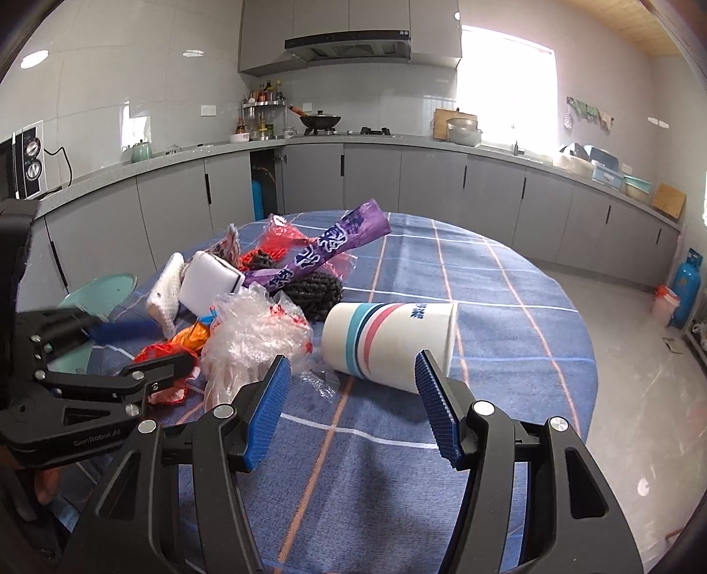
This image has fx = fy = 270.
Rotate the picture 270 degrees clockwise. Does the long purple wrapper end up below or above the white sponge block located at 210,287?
above
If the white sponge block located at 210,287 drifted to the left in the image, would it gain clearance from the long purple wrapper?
yes
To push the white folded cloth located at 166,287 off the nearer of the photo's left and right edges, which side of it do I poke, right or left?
right
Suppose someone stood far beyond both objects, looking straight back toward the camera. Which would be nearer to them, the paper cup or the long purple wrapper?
the long purple wrapper
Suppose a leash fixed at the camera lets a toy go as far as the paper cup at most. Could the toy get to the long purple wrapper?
no
